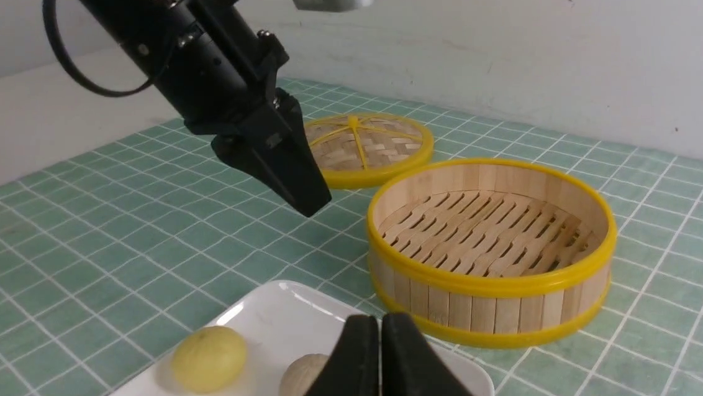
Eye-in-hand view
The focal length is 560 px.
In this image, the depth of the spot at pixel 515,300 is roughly 0.434 meters.
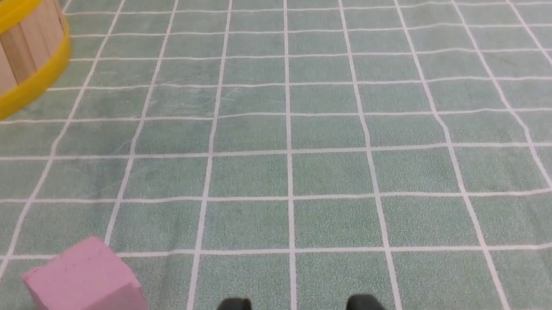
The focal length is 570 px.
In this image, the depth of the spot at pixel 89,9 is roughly 0.510 meters.
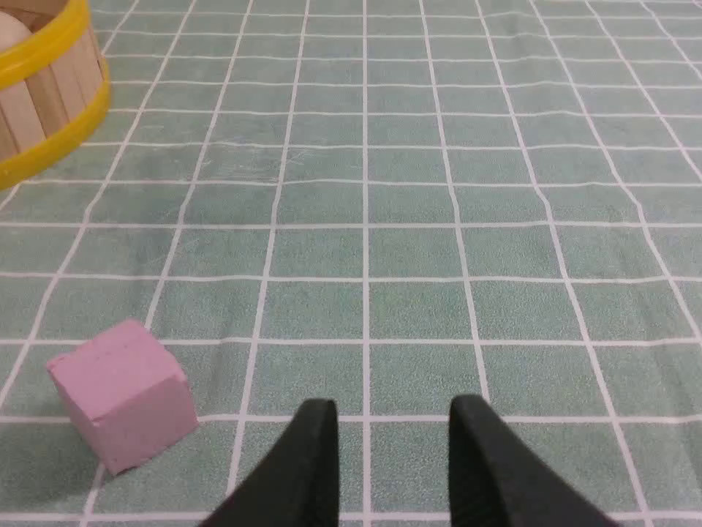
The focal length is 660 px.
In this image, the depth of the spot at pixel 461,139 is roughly 0.406 meters.
